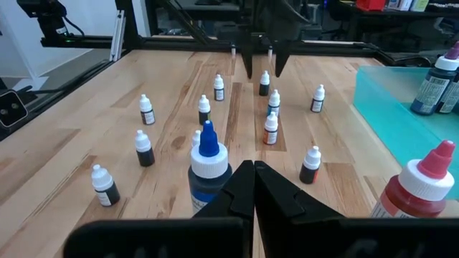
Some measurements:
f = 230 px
Q1. How much lateral travel brings the tool tip in line with the blue-capped bottle at 211,170?
A) 0.03 metres left
B) 0.03 metres right
A1. A) 0.03 metres left

Q2. Distance-wise, which is closer to the fingertips: the blue bottle at 440,75 or the small white-capped bottle at 270,135?
A) the small white-capped bottle
B) the blue bottle
A2. A) the small white-capped bottle

Q3. Before grasping the pink bottle at 417,189, what lateral and vertical alignment move is needed?
A) 0.11 metres right; 0.04 metres down
B) 0.11 metres right; 0.04 metres up
C) 0.11 metres left; 0.04 metres down
D) 0.11 metres left; 0.04 metres up
A3. A) 0.11 metres right; 0.04 metres down

Q4. how far forward must the claw go to be level with the blue-capped bottle at 211,170
A) 0.18 metres
B) 0.12 metres
C) 0.08 metres
D) 0.05 metres
A4. D) 0.05 metres

Q5. distance from camera to the pink bottle at 417,189?
A) 0.75 metres
B) 0.15 metres
C) 0.34 metres
A5. B) 0.15 metres

